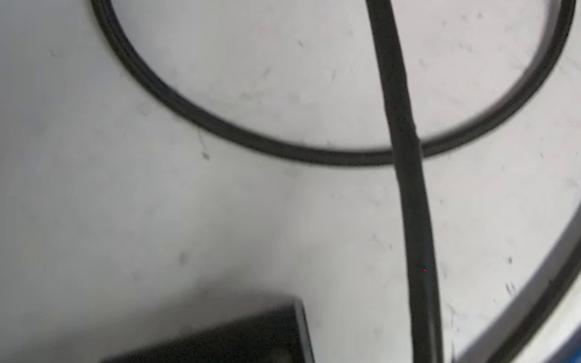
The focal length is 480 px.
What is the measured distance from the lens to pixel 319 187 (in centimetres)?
17.5

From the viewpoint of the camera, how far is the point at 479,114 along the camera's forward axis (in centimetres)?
17.5

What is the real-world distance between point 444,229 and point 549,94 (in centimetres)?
6.8

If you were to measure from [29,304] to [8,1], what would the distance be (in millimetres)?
96

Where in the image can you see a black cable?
(384,50)

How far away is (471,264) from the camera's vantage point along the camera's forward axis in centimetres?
16.5

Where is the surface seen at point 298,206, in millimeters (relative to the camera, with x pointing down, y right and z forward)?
(8, 4, 175)

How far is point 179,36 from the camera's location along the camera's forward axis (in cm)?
18.9

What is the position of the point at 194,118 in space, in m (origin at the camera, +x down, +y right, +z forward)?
(-0.020, -0.030, 0.180)

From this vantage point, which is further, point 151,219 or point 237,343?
point 151,219

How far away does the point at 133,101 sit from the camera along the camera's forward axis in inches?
7.33

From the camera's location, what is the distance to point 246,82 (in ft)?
0.604

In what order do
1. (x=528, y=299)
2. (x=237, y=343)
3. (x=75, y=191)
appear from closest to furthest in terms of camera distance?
(x=237, y=343)
(x=528, y=299)
(x=75, y=191)

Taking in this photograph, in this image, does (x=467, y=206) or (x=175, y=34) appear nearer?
(x=467, y=206)

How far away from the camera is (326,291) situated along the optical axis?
0.554 feet

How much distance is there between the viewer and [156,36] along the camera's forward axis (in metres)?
0.190

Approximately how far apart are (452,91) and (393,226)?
54mm

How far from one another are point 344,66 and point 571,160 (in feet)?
0.313
